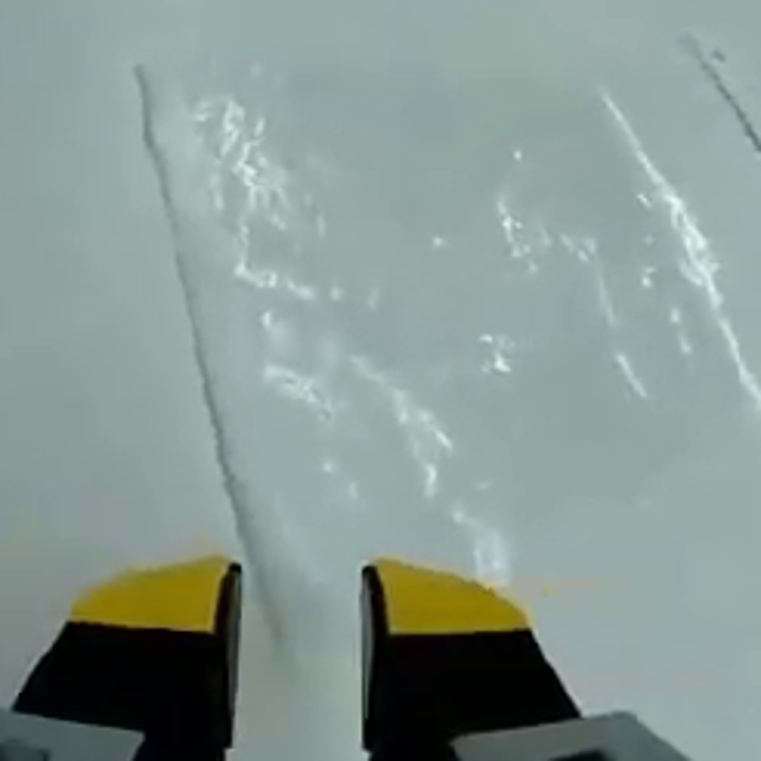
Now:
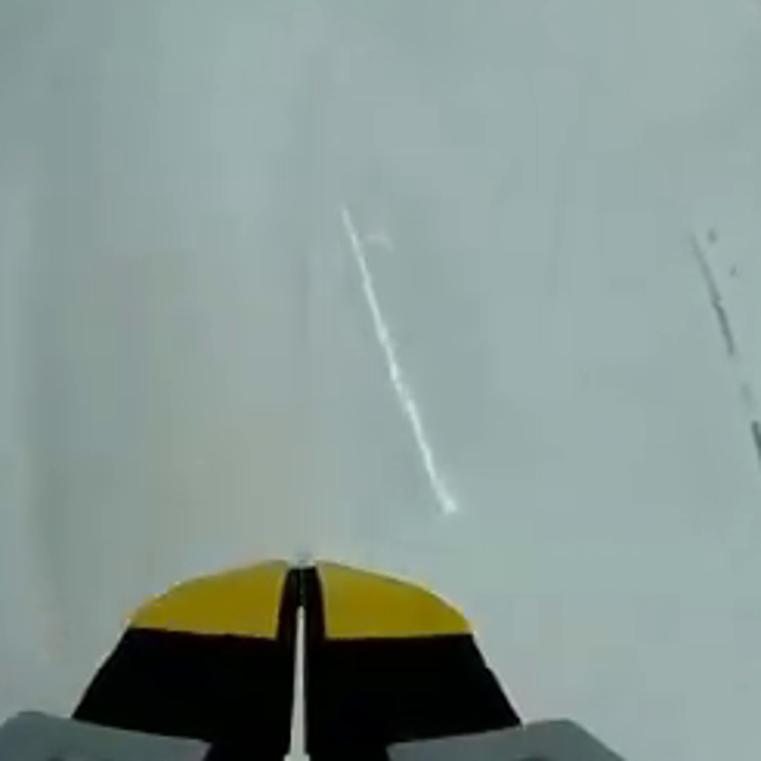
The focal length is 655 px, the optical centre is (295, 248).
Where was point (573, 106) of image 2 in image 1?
out of view
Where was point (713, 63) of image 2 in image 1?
out of view
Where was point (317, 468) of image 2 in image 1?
[245, 345]
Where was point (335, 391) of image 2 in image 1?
[263, 220]
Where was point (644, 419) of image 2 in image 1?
[715, 254]
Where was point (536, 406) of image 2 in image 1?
[577, 236]
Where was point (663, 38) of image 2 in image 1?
out of view
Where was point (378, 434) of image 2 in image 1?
[346, 282]
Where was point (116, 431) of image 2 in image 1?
out of view
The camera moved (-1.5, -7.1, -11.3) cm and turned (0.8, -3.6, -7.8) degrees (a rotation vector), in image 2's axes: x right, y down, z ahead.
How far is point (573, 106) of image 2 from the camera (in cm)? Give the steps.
In image 1: out of view, so can't triangulate
Estimated depth ≈ 46.4 cm
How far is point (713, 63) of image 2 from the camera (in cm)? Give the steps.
In image 1: out of view, so can't triangulate
Estimated depth ≈ 62.0 cm
